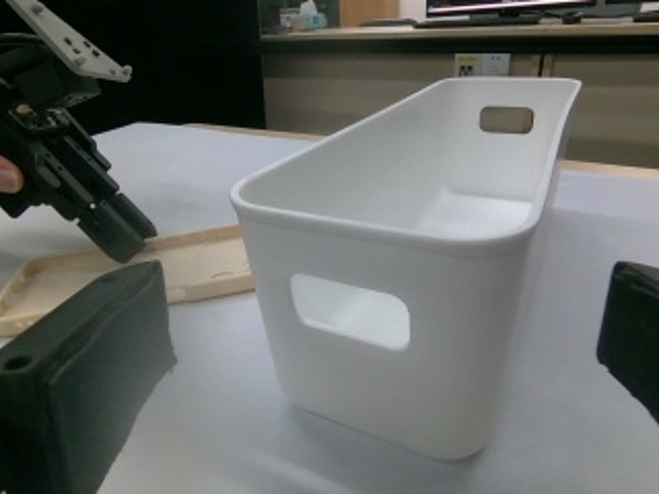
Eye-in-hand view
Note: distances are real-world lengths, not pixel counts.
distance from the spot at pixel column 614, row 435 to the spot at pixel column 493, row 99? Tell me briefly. My estimate is 9.9 inches.
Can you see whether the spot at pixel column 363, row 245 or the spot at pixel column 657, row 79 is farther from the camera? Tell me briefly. The spot at pixel column 657, row 79, by depth.
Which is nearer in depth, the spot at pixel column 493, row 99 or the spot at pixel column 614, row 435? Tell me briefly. Looks like the spot at pixel column 614, row 435.
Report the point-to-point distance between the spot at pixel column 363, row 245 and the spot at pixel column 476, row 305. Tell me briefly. 1.3 inches or so.
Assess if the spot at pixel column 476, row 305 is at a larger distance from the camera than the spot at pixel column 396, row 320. No
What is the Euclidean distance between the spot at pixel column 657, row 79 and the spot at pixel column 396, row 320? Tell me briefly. About 55.3 inches.
